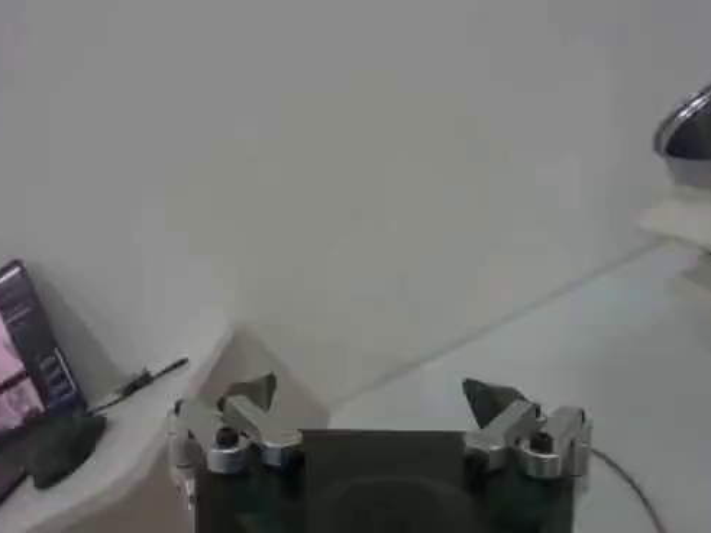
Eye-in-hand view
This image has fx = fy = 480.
the point at (x=520, y=135) distance to camera:
25.0in
camera-to-point at (x=100, y=158) distance:
26.0in
distance from camera to the point at (x=597, y=123):
24.7in
estimated depth of the point at (x=220, y=258):
27.6in
the point at (x=107, y=28) camera depth:
24.0in
